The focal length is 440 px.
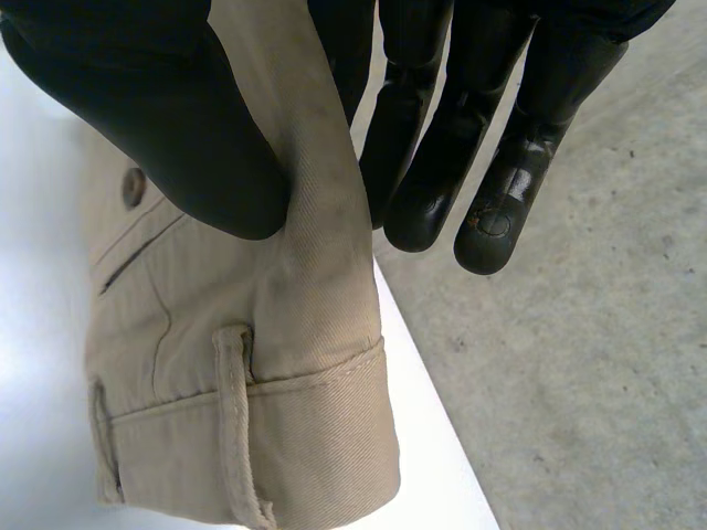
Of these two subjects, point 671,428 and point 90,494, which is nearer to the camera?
point 90,494

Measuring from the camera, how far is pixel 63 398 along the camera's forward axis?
290 mm

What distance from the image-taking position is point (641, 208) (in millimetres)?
593

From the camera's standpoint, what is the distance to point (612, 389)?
1.980ft

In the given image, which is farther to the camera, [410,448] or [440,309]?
[440,309]

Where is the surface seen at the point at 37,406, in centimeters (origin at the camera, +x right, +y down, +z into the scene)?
(-20.2, 9.4, 27.8)

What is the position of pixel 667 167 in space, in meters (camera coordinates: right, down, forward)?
(0.427, -0.127, 0.578)

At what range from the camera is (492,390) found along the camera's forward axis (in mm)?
694

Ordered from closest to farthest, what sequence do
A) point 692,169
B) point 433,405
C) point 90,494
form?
point 90,494, point 692,169, point 433,405

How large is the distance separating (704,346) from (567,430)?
0.21 m

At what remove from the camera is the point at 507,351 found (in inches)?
26.95

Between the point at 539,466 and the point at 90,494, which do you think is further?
the point at 539,466

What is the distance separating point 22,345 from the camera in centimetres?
29.1

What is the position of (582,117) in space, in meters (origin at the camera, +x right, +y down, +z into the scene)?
(0.343, -0.212, 0.636)

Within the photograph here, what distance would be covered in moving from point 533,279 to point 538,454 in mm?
264

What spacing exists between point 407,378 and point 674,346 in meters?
0.36

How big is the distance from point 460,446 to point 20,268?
0.65 metres

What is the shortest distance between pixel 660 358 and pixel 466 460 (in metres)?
0.32

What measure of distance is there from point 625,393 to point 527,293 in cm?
18.7

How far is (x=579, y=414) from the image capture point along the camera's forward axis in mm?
626

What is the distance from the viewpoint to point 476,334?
712mm

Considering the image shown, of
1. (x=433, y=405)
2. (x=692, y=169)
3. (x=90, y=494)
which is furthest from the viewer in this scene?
(x=433, y=405)

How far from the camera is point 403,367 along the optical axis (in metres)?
0.69
